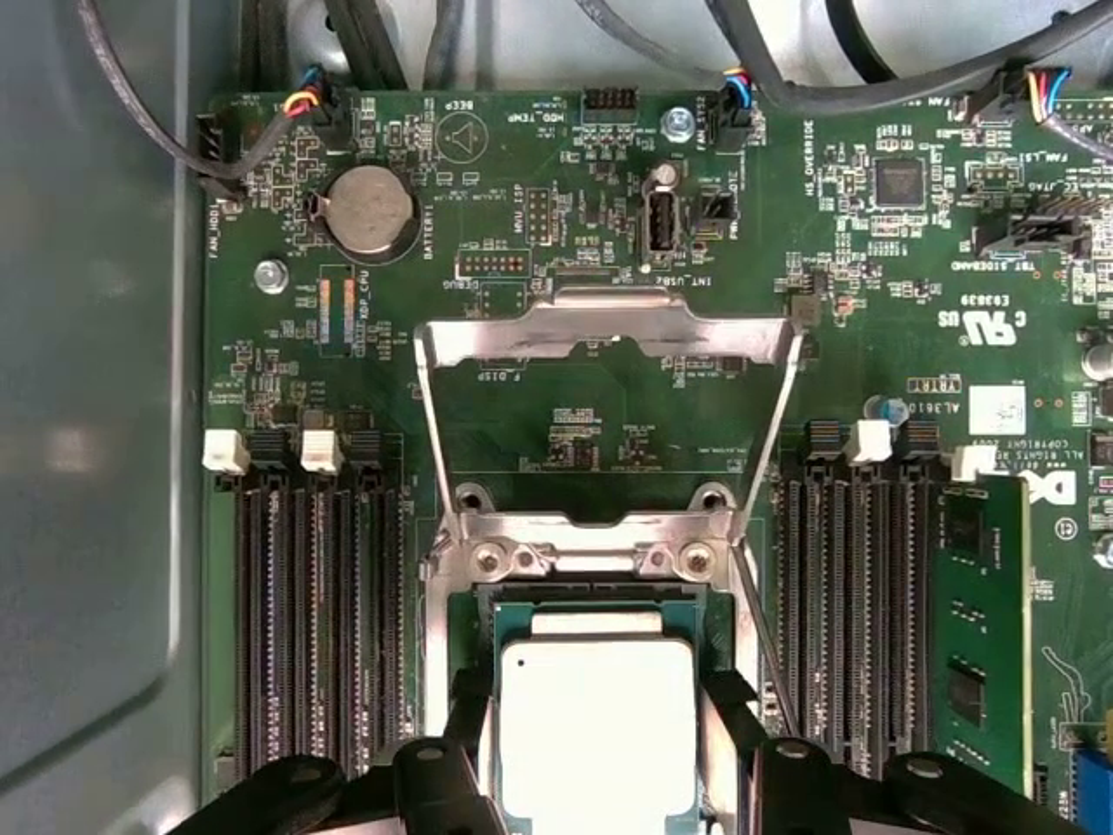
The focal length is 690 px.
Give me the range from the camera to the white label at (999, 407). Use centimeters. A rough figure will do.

I'd estimate 16 cm.

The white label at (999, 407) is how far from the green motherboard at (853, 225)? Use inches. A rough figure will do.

roughly 2 in

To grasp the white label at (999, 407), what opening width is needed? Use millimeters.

It's about 13 mm across.

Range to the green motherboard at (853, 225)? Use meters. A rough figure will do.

I'd estimate 0.16 m.

